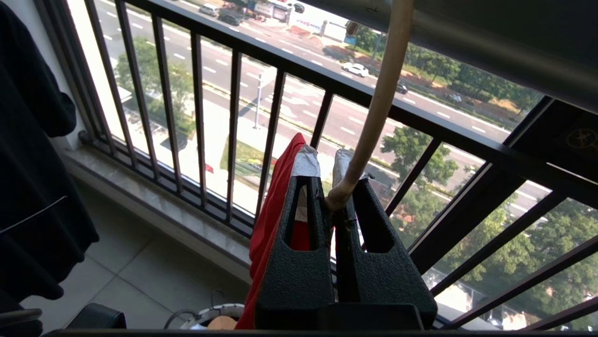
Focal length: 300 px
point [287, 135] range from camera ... 1006 millimeters.
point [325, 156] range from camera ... 923 millimeters.
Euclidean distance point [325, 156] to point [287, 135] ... 163 millimeters.
